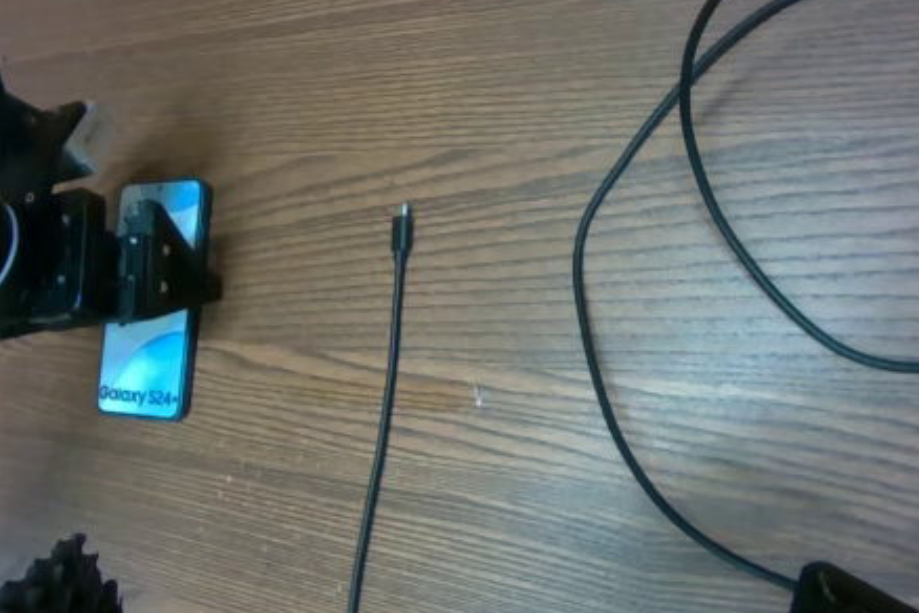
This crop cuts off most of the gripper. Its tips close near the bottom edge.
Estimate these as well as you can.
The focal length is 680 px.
With the gripper as reference, the phone sits to the left.
Counting only the direction the gripper points, the phone is ahead of the jaw tips by 33 centimeters.
